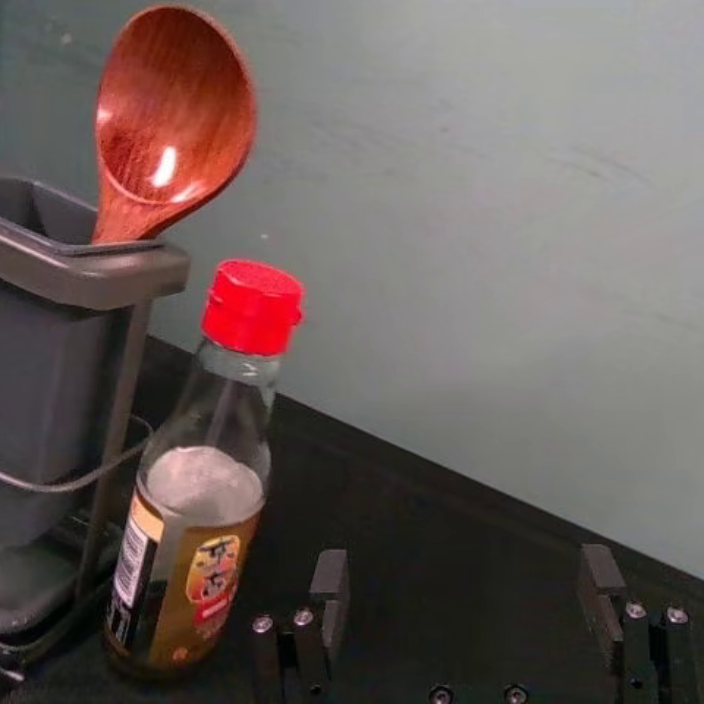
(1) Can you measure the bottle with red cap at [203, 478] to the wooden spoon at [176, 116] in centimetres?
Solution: 12.7
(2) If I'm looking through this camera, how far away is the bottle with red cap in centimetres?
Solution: 19.5
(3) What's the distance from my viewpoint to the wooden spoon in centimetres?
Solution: 20.1
